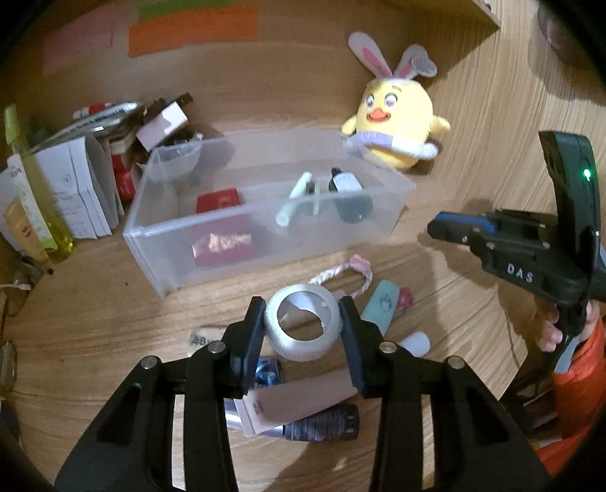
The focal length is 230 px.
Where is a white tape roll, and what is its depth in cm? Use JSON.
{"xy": [316, 299], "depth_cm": 11.6}
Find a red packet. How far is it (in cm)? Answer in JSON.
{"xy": [222, 241], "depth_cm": 16.9}
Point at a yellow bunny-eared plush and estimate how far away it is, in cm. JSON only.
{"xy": [394, 106], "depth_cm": 31.1}
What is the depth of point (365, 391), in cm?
6.1
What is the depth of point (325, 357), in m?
0.160
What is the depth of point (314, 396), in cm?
11.6
